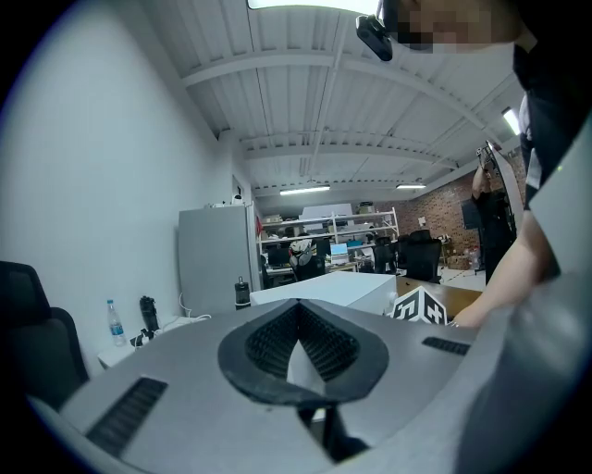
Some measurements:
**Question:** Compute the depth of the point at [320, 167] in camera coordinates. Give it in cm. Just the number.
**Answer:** 304

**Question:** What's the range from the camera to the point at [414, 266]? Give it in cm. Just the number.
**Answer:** 150

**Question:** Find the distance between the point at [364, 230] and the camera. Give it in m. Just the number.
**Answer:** 3.94

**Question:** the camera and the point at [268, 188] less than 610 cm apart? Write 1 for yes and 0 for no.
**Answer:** 1

